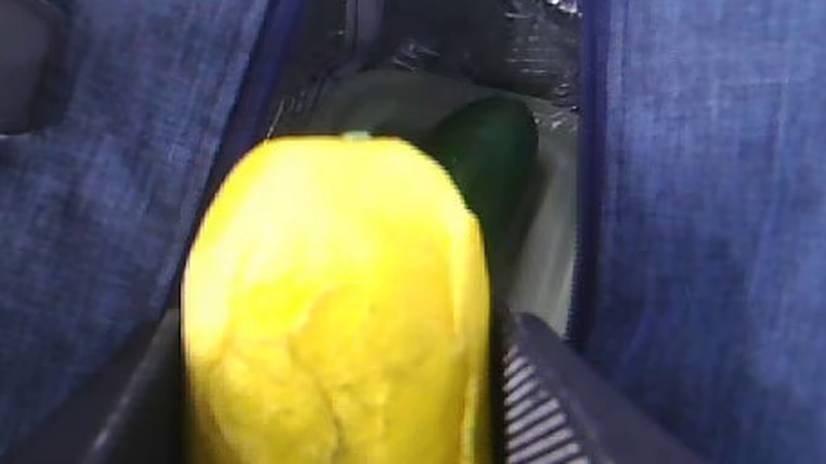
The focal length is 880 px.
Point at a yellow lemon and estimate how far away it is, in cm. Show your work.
Position in the image: (338, 405)
Edge pixels: (186, 399), (488, 392)
Size in pixels = √((488 − 186)² + (399 − 392)²) = 302 px
True size ≈ 3.7 cm
Depth = focal length × true size / size in pixels = 880 × 3.7 / 302 = 10.8 cm
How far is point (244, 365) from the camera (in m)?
0.100
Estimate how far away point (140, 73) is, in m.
0.148
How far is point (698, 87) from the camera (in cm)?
14.7
